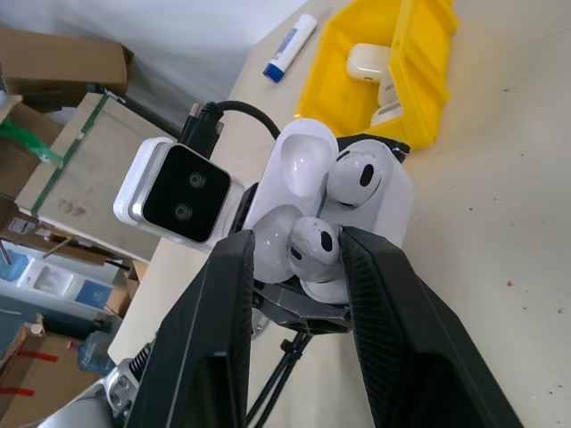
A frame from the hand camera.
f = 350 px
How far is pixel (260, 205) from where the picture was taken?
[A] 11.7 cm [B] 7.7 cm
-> A
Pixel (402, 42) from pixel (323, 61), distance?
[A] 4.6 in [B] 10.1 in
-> A
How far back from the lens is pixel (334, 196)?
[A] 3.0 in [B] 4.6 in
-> B
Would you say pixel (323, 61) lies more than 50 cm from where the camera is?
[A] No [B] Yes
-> A
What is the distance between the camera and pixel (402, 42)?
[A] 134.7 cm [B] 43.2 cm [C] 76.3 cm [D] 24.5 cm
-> D
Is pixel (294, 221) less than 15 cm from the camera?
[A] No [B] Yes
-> B
